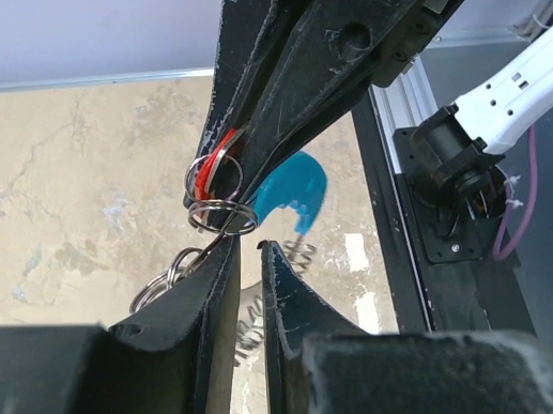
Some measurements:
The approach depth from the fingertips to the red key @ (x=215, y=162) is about 0.6 cm.
